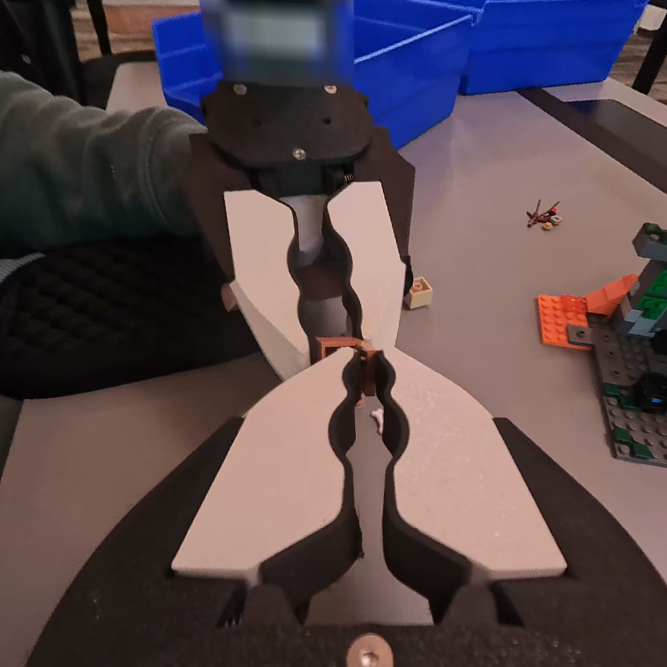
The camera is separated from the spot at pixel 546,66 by 608 mm.
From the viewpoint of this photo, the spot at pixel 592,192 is 406 mm away.
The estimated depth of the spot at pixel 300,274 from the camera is 228 mm.
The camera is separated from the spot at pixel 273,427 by 92 mm.
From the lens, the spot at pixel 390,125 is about 430 mm away.
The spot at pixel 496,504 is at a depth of 68 mm.
